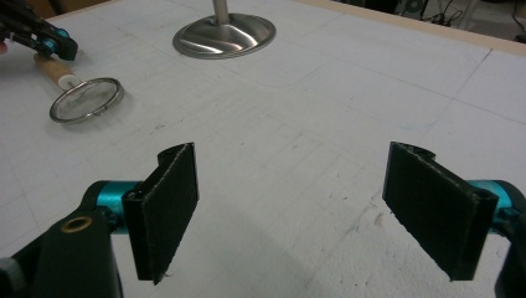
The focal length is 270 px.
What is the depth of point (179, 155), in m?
0.09
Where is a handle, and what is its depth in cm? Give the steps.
Location: (57, 71)
Endpoints: (49, 77), (63, 63)
Span in pixels = sqrt((63 - 49)^2 + (77 - 63)^2) = 20 px
Physical span: about 2.2 cm
Distance = focal length * physical span / span in pixels = 270 * 2.2 / 20 = 29.7 cm
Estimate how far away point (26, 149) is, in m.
0.24
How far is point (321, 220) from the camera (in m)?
0.17
